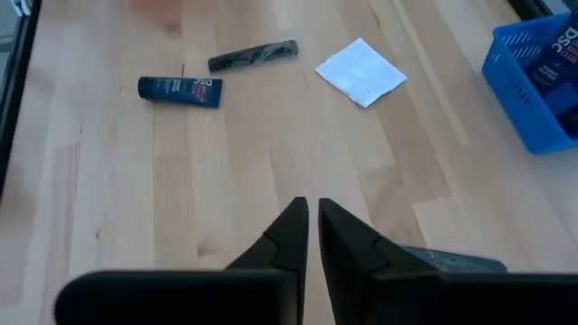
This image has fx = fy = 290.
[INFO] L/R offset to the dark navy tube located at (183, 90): Left 14.3 cm.
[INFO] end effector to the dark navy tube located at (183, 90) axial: 28.5 cm.
